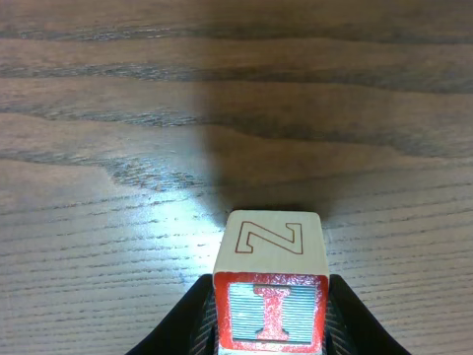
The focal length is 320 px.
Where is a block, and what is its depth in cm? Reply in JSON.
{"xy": [270, 276], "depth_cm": 8.0}
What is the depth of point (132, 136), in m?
0.099
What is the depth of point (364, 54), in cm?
9.1
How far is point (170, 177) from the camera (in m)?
0.105
